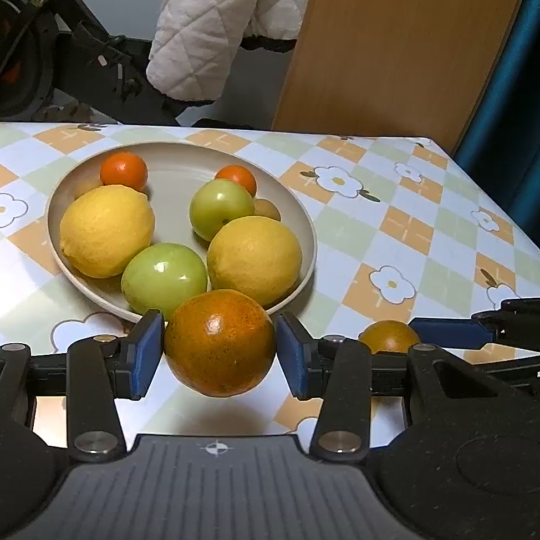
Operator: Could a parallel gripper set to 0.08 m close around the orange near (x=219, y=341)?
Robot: yep
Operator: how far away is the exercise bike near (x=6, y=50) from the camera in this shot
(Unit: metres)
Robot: 0.998 m
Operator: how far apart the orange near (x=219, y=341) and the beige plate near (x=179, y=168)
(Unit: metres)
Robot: 0.249 m
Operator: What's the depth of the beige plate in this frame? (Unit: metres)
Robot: 0.366 m
